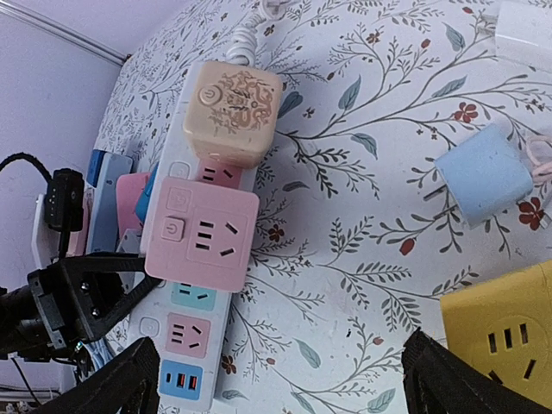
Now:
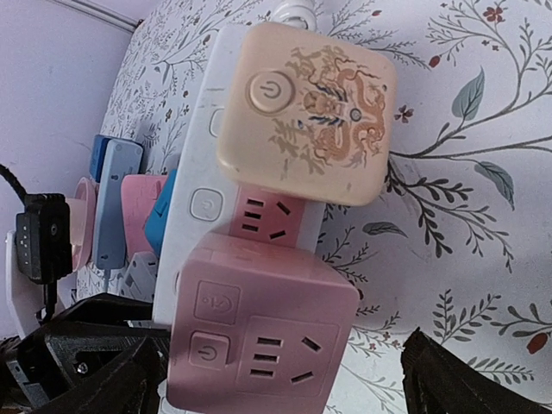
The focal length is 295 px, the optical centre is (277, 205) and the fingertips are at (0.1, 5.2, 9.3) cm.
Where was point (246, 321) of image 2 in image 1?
[194, 210]
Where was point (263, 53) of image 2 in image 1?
[207, 76]
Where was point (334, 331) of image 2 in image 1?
[244, 221]
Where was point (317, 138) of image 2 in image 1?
[233, 116]
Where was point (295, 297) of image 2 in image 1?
[219, 195]
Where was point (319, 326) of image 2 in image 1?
[236, 216]
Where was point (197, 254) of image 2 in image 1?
[170, 178]
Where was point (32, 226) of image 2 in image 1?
[60, 188]
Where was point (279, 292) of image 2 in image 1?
[210, 192]
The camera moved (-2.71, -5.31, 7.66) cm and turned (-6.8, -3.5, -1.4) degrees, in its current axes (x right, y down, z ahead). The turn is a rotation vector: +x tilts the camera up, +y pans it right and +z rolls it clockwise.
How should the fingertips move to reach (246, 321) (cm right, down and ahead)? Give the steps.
In image 1: (194, 210)
Lens distortion: small
With the camera's turn undone = (194, 210) rotated by (6.8, 3.5, 1.4) degrees = (213, 173)
Shift in y = 173 - 321 = -148 px
Pixels from centre = 173 - 205 = -32 px
Depth = (focal length * move down - pixels from centre * move ahead) / shift = (295 * (-5.31) - (-32) * 7.66) / (-148) = (-1566.45 - (-245.12)) / (-148) = -1321.33 / (-148) = 8.9 cm
Right of the camera ~ -1.0 cm
Down from the camera ~ 3.7 cm
Offset = (right, down, depth) - fingertips = (-1.0, 3.7, 8.9) - (0.1, 5.2, 9.3) = (-1.1, -1.5, -0.4) cm
Between the fingers? maybe
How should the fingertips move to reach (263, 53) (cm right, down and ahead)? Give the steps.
In image 1: (207, 76)
Lens distortion: too large to triangulate
Estimated depth ~ 8.5 cm
Right of the camera ~ -0.5 cm
Down from the camera ~ -4.8 cm
Offset = (right, down, depth) - fingertips = (-0.5, -4.8, 8.5) - (0.1, 5.2, 9.3) = (-0.6, -10.0, -0.8) cm
Between the fingers? no
